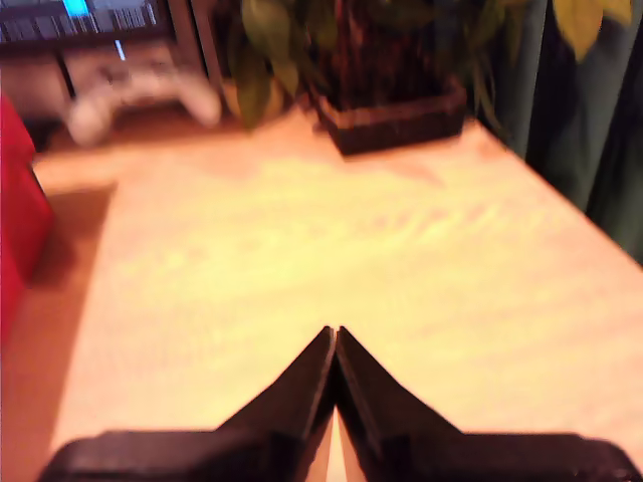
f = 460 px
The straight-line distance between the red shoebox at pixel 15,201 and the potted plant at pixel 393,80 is 33.8 cm.
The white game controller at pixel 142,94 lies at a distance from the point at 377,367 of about 47.5 cm.
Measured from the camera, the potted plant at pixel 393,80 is 45.4 cm away.
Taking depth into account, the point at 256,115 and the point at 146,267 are 21.6 cm apart.
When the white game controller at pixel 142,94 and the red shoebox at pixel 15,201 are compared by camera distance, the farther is the white game controller.
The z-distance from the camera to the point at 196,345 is 26.0 cm.
